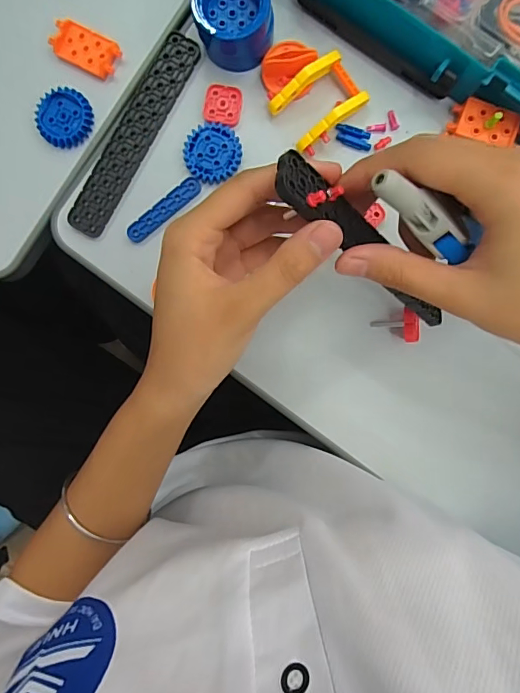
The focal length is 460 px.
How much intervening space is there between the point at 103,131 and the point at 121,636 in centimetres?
30.8

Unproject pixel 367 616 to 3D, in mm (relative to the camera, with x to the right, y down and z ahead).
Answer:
(40, 100, 169)

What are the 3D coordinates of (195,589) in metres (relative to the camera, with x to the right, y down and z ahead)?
(-0.030, 0.111, 0.209)

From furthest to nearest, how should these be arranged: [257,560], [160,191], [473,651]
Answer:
[160,191] > [257,560] > [473,651]

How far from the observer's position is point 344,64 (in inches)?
12.47

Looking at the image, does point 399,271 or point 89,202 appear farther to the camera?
point 89,202

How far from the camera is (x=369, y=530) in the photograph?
212 millimetres

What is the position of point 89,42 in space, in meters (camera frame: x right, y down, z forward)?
(-0.120, -0.214, 0.320)

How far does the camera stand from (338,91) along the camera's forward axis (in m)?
0.319

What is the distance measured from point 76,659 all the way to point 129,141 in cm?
30.2

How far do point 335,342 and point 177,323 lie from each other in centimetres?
13.2

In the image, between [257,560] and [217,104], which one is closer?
[257,560]

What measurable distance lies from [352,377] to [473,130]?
0.605ft

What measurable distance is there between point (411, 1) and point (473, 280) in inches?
7.98

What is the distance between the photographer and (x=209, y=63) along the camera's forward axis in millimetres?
317

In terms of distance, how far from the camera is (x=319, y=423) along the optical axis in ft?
1.058

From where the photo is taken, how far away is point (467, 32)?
0.275m

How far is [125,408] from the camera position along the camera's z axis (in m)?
0.264

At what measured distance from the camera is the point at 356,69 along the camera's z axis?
0.316m

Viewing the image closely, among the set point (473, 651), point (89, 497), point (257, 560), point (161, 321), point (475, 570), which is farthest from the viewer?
point (89, 497)

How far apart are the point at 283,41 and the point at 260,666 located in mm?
363

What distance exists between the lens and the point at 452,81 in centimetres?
29.1

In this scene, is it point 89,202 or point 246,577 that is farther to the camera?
point 89,202
